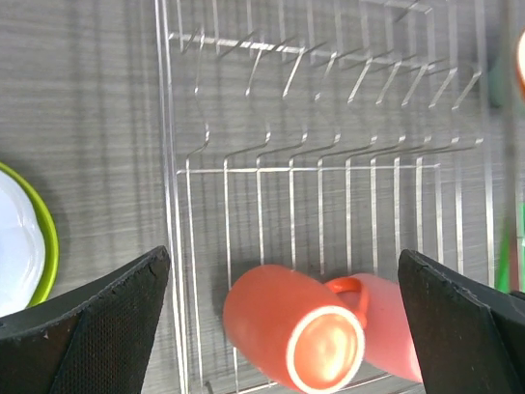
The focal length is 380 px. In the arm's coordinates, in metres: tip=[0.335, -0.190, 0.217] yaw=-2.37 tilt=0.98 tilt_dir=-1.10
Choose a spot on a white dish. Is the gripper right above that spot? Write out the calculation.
White dish: pixel (15, 241)
Spot straight below the gripper: (196, 238)
Error right in the image ≈ -0.127 m
Error up in the image ≈ 0.000 m
Image right, in the arm's axes = (cos(yaw), sin(yaw)) = (cos(-2.37), sin(-2.37)) = (-0.717, -0.697)
Image up, in the arm's axes = (-sin(yaw), cos(yaw)) = (0.697, -0.717)
Move = error right · image right + error up · image up = -0.127 · (-0.717, -0.697) + 0.000 · (0.697, -0.717) = (0.091, 0.089) m
New position = tip + move = (0.335, -0.190) + (0.091, 0.089) = (0.426, -0.101) m
Distance to move = √(0.091² + 0.089²) = 0.127 m
Lined up (within 0.02 m)? 0.127 ≥ 0.02, so no
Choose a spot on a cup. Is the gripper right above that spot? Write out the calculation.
Cup: pixel (288, 320)
Spot straight below the gripper: (196, 238)
Error right in the image ≈ 0.035 m
Error up in the image ≈ -0.047 m
Image right, in the arm's axes = (cos(yaw), sin(yaw)) = (cos(-2.37), sin(-2.37)) = (-0.717, -0.697)
Image up, in the arm's axes = (-sin(yaw), cos(yaw)) = (0.697, -0.717)
Move = error right · image right + error up · image up = 0.035 · (-0.717, -0.697) + (-0.047) · (0.697, -0.717) = (-0.058, 0.009) m
New position = tip + move = (0.335, -0.190) + (-0.058, 0.009) = (0.277, -0.181) m
Distance to move = √((-0.058)² + 0.009²) = 0.059 m
Lined up (within 0.02 m)? 0.059 ≥ 0.02, so no
